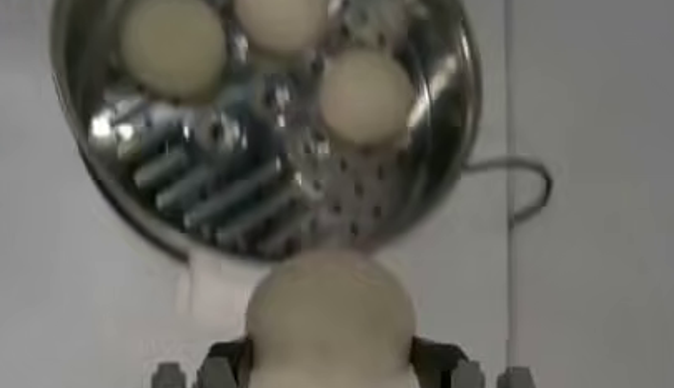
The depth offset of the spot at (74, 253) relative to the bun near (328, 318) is 28cm.
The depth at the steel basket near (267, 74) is 44cm.
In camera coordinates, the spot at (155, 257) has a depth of 52cm.
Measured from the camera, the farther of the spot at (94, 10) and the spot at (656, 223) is the spot at (656, 223).
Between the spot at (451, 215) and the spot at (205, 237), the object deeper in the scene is the spot at (451, 215).
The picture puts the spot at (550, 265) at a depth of 63cm.
